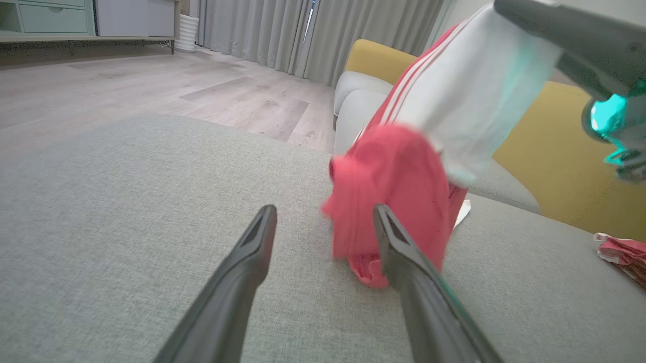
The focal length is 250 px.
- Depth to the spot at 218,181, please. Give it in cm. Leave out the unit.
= 26.6
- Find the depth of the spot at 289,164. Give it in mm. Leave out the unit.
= 350
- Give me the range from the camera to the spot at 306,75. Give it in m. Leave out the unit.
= 3.436
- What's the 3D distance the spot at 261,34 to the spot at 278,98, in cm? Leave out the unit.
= 171.4
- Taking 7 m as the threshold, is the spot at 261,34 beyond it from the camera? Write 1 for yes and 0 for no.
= 0
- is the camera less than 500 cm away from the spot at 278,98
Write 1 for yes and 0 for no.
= 1
